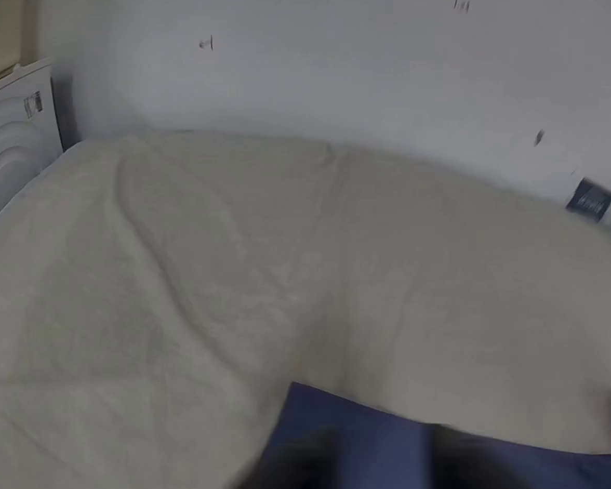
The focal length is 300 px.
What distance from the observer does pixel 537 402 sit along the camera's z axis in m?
0.225

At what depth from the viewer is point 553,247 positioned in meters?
0.481

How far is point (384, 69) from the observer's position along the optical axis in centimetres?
67.8

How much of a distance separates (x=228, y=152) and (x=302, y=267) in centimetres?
42.0

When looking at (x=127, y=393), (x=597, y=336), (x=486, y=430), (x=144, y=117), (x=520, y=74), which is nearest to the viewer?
(x=486, y=430)

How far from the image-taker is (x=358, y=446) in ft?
0.644

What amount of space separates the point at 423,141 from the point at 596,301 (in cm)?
60.1

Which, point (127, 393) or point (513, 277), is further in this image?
point (513, 277)

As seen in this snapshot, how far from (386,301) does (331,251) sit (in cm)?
10.9

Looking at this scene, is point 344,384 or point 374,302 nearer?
point 344,384

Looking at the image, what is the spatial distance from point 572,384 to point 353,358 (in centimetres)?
29.7

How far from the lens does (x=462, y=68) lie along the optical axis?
0.616 metres

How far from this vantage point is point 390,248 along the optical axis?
423mm

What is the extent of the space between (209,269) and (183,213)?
0.151 m

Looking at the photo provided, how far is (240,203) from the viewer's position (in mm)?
495

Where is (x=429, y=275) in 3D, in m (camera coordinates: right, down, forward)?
(0.171, 0.040, 0.383)

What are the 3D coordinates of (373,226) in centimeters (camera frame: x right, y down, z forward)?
(10.7, -3.0, 46.4)

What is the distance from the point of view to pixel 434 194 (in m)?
0.586

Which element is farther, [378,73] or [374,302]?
[378,73]

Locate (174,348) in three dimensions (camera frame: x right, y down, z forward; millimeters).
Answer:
(-142, 100, 282)

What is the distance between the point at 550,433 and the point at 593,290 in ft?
1.222

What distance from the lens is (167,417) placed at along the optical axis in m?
0.226

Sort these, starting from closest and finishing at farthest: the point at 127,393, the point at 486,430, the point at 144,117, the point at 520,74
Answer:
1. the point at 486,430
2. the point at 127,393
3. the point at 520,74
4. the point at 144,117
